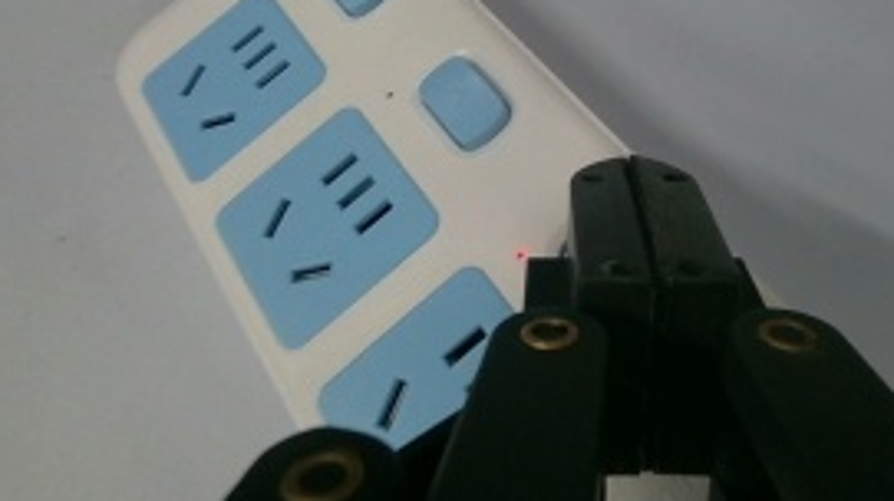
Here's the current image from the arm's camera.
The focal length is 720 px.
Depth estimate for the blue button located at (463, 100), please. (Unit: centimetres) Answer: Roughly 12.9 cm.
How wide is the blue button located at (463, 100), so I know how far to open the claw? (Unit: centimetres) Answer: Around 1.1 cm across.
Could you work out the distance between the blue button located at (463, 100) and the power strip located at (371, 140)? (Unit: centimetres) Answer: Around 1.9 cm, point to point.
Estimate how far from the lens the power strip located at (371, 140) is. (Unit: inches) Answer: About 5.2 in from the camera.
